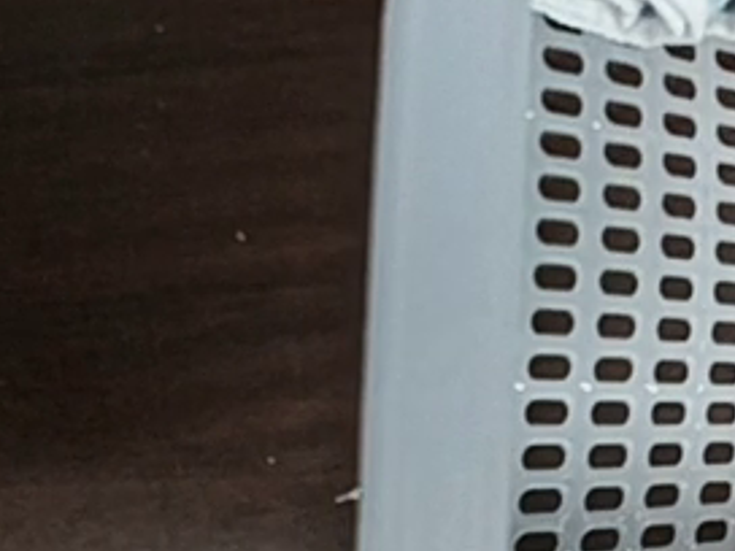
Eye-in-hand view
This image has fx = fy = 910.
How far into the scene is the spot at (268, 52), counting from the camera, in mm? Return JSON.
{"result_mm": 179}
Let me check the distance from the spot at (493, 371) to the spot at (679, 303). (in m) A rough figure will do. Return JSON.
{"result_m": 0.14}
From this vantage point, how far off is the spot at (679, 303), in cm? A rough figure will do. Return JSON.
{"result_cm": 20}
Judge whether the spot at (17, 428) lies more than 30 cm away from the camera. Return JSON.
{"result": false}
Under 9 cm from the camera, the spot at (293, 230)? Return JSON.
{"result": false}
